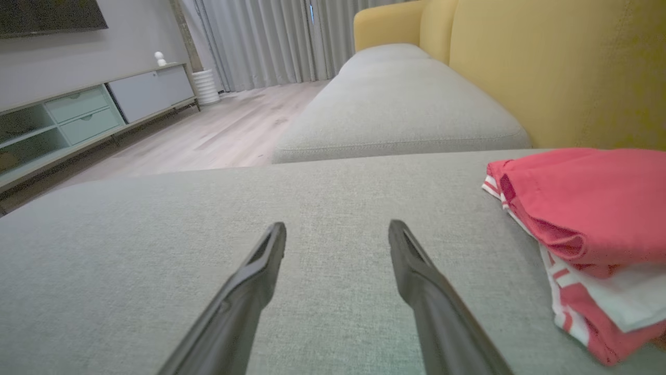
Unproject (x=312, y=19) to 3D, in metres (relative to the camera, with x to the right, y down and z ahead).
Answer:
(-0.256, -2.293, 3.062)

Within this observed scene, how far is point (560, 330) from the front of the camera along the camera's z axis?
138 mm

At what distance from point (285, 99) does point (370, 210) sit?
2720mm

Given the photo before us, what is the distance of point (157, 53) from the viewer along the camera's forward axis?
2491mm

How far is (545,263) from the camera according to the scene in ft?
0.564

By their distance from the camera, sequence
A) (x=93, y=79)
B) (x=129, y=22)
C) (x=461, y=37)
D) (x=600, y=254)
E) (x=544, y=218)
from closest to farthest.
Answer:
(x=600, y=254) → (x=544, y=218) → (x=461, y=37) → (x=93, y=79) → (x=129, y=22)

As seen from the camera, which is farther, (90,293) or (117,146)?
(117,146)

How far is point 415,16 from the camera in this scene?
2.140 m

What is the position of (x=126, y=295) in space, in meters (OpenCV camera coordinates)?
(-0.167, 0.070, 0.201)

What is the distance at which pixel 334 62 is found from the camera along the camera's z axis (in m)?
3.284

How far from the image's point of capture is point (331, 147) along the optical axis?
53.7 cm

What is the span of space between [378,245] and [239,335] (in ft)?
0.504

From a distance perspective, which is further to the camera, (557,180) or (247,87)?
(247,87)

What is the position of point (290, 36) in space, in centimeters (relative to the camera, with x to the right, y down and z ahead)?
(-54.4, -217.5, 320.5)

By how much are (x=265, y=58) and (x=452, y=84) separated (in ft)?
11.119

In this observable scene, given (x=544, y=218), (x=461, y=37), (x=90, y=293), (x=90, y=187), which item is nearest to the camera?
(x=544, y=218)

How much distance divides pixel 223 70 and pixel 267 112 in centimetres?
191.3

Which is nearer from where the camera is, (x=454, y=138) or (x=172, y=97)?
(x=454, y=138)

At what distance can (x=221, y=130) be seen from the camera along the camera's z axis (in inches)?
80.12

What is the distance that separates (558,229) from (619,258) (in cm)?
3.3

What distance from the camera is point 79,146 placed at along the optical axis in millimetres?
1667

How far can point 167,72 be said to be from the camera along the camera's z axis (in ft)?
7.769

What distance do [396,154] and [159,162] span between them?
1681mm
